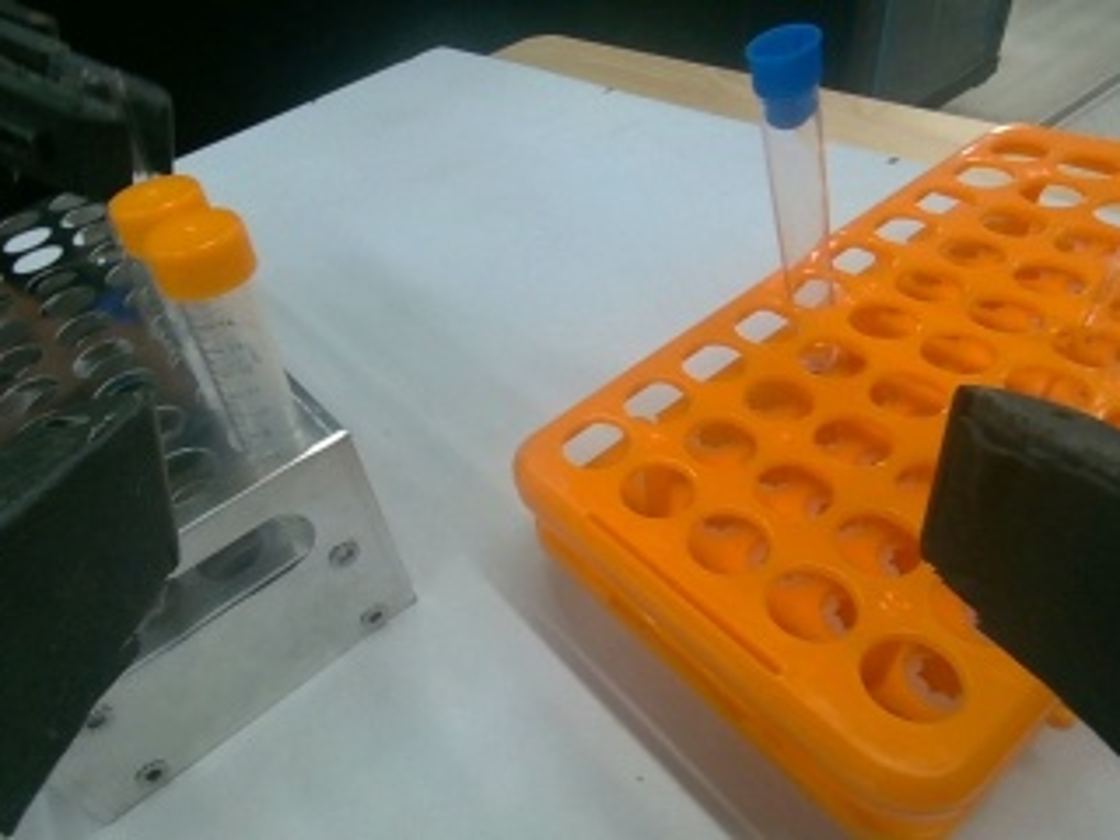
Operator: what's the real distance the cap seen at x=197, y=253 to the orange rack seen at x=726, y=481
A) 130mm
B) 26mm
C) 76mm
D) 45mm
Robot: A
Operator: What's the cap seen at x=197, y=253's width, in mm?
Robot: 20mm
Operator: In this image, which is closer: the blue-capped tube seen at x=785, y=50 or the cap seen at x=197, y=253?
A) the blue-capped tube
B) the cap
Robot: B
